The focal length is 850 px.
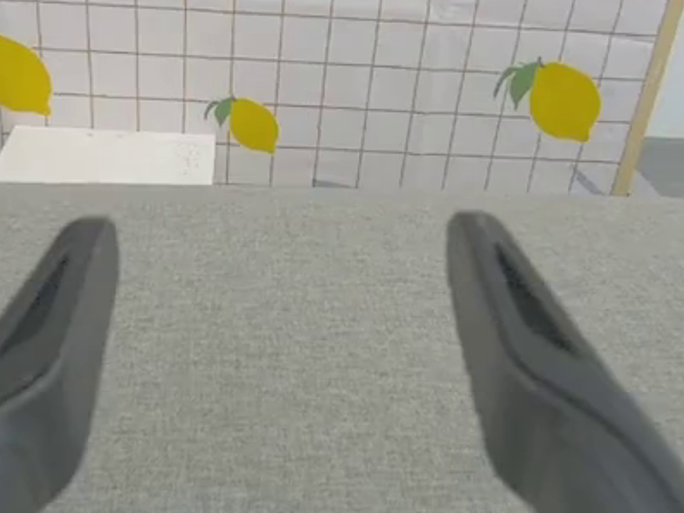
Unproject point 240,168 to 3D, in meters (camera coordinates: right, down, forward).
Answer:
(-0.112, -0.098, 0.912)

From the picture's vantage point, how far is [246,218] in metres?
0.372

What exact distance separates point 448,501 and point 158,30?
0.678 metres

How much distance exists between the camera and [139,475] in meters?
0.237

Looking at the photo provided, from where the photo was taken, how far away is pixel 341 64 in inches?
33.95

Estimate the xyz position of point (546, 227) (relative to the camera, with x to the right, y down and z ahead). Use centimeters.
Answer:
(9.1, -1.5, 39.4)

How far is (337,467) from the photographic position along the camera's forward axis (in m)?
0.250

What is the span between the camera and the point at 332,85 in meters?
0.873

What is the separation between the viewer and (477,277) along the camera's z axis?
9.9 centimetres

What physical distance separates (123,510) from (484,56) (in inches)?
28.83

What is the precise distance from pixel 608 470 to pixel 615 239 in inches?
12.98

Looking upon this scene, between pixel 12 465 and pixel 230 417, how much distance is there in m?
0.188

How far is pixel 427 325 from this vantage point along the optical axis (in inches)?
12.28

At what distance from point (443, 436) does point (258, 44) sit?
0.646 metres

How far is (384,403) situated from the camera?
0.274 metres

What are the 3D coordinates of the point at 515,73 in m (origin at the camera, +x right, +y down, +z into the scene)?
(0.179, -0.193, 0.889)

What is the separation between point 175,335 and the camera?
0.290 m
